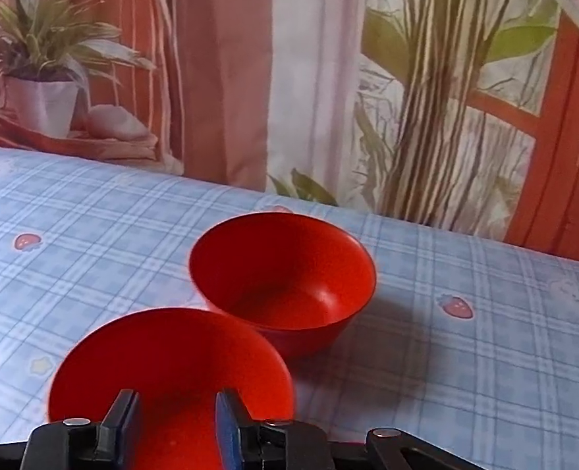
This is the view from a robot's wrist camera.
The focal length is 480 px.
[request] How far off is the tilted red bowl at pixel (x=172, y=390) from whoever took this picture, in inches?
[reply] 10.6
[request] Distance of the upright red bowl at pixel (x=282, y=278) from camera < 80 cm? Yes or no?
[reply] Yes
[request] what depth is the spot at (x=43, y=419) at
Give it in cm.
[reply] 25.1
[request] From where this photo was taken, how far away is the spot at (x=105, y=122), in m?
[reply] 0.621
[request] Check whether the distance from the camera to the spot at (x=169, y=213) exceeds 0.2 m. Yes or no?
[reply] Yes
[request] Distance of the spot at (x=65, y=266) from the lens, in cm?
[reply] 36.9
